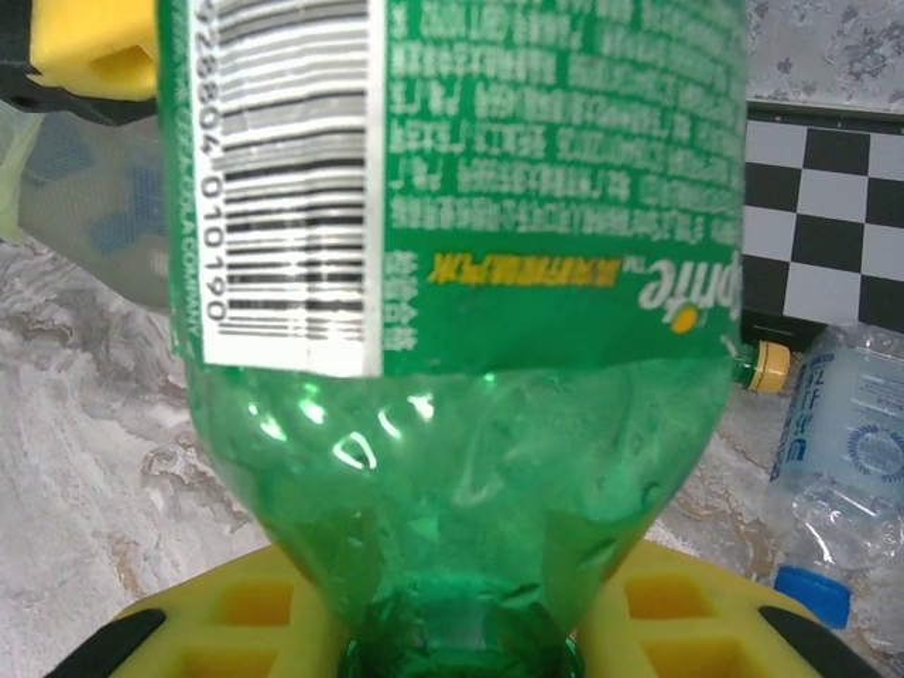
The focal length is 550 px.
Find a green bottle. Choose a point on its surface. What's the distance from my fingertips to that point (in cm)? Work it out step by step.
Where the fingertips would meet: pixel (460, 548), depth ≈ 9.3 cm
Green bottle: pixel (456, 215), depth ≈ 5.1 cm
Forward = object depth − fingertip depth = 5.1 − 9.3 = -4.2 cm
Right of the fingertips ≈ -0.1 cm
Down from the fingertips ≈ -4.7 cm
Straight-line distance = √(forward² + right² + down²) = √((-4.2)² + (-0.1)² + (-4.7)²) = 6.3 cm
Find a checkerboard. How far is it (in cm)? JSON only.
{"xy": [824, 212], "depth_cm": 36.0}
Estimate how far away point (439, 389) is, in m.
0.054
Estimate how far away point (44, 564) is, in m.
0.390
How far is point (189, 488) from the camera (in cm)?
39.6
